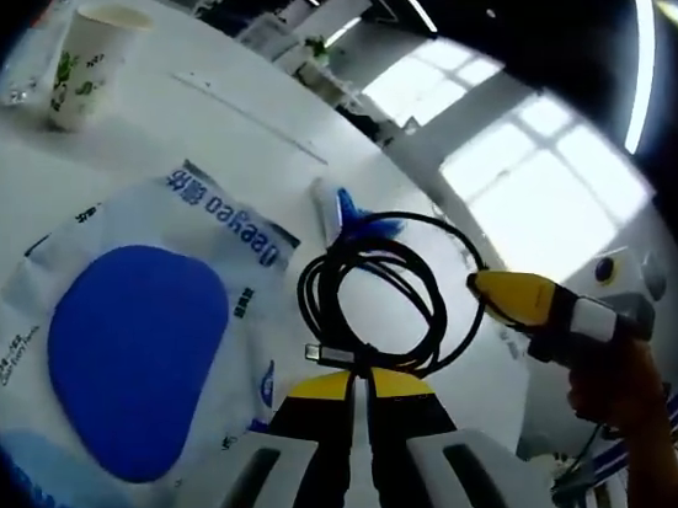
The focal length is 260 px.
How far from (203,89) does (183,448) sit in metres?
0.362

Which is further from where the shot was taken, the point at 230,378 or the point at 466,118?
the point at 466,118

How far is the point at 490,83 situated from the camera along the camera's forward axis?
2.295 meters

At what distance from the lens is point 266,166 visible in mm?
260

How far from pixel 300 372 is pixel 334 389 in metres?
0.060

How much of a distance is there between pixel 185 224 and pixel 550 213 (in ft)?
8.259

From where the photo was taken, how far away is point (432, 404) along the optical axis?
0.074 m

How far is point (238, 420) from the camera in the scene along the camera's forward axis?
0.094 meters

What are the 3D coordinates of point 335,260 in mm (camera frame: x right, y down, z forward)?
(-2, 4, 160)

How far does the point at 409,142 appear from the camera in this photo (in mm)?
1337

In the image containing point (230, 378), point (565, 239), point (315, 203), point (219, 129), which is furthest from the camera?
point (565, 239)

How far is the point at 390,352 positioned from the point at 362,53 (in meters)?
5.557

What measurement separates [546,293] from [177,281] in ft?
0.625

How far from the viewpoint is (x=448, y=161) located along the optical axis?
2505mm

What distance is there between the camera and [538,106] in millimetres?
1866

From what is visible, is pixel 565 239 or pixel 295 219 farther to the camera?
pixel 565 239

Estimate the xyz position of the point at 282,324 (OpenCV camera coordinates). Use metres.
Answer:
(-0.036, 0.044, 0.157)

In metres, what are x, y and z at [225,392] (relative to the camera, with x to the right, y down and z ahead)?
(-0.052, 0.063, 0.099)

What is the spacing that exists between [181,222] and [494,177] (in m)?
2.667

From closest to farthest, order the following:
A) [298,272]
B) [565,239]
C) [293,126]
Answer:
1. [298,272]
2. [293,126]
3. [565,239]

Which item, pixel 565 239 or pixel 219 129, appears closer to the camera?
pixel 219 129

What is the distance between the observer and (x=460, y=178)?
7.797ft

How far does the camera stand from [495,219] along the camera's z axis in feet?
6.771
